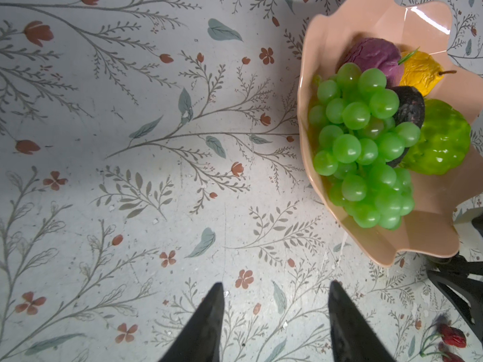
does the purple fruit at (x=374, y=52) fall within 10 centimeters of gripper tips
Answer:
no
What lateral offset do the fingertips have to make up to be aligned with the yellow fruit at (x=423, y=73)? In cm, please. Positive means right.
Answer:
+14.8
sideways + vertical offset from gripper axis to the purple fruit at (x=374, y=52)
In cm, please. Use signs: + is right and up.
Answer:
[+9.3, +8.1]
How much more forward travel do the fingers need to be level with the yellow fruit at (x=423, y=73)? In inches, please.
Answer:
6.7
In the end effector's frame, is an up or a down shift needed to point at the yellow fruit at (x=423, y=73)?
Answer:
up
